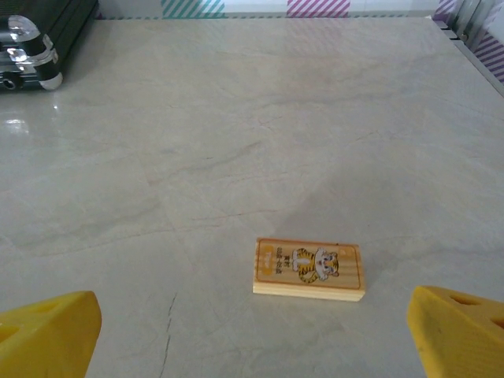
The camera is seven inches above the table.
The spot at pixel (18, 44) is two inches above the table.
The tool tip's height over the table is three inches.
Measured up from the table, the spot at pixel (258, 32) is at zero inches.
